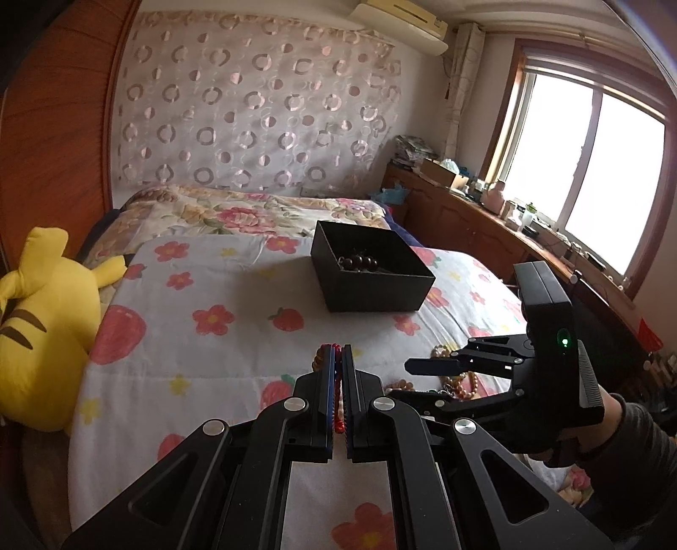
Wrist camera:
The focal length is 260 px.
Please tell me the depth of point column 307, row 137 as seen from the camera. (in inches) 72
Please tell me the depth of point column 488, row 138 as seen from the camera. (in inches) 63
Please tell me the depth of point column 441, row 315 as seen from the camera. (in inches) 14
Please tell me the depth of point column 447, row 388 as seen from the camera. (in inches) 9
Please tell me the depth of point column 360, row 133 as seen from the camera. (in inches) 75
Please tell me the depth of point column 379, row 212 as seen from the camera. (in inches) 56
